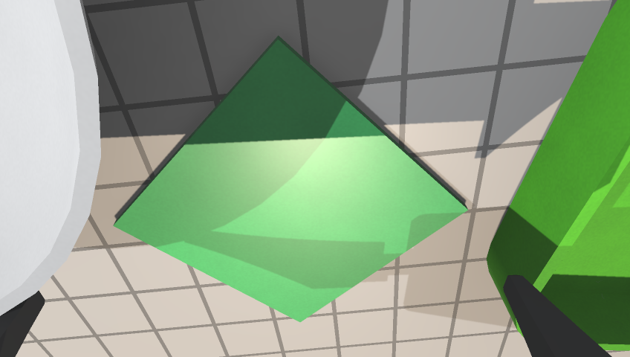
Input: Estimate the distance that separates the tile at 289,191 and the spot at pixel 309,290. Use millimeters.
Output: 44 mm.
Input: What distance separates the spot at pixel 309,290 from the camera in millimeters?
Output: 141 mm.
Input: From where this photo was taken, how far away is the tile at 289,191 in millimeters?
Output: 114 mm.
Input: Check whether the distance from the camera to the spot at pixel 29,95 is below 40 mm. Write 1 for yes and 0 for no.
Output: 0
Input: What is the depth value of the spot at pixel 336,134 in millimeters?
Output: 104 mm.
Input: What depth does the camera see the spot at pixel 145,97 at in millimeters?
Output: 99 mm.
